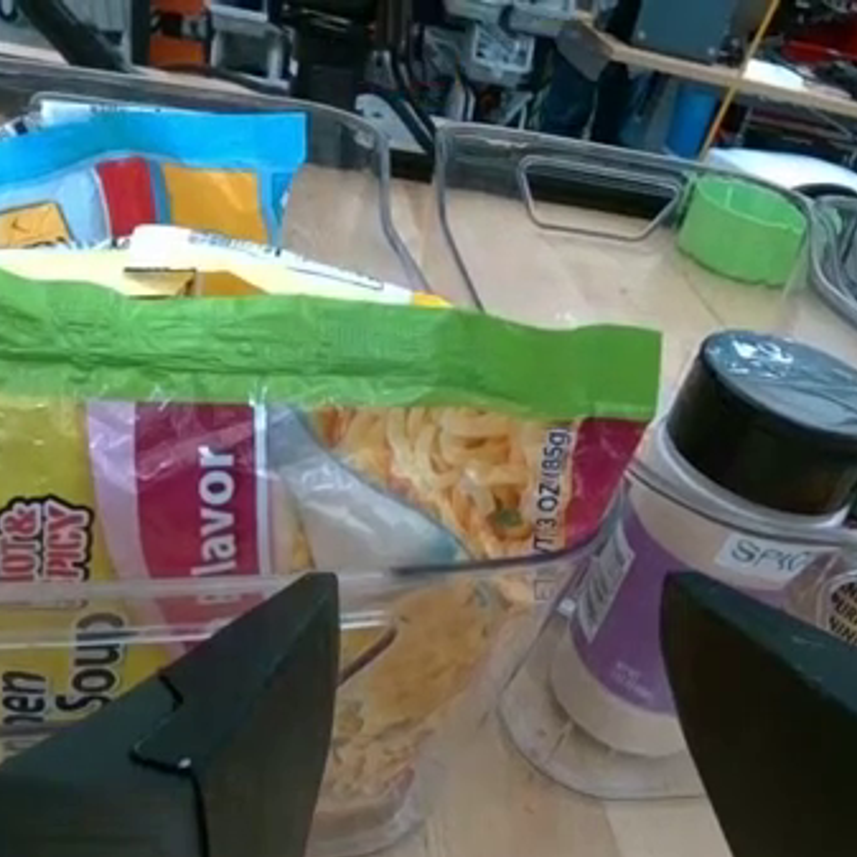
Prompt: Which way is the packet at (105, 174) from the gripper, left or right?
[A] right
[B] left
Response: B

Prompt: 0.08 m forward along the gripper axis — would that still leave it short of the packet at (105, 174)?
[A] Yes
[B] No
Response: A

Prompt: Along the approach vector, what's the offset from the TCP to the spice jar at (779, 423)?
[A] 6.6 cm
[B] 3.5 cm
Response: A

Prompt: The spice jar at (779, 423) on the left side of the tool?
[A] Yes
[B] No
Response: B

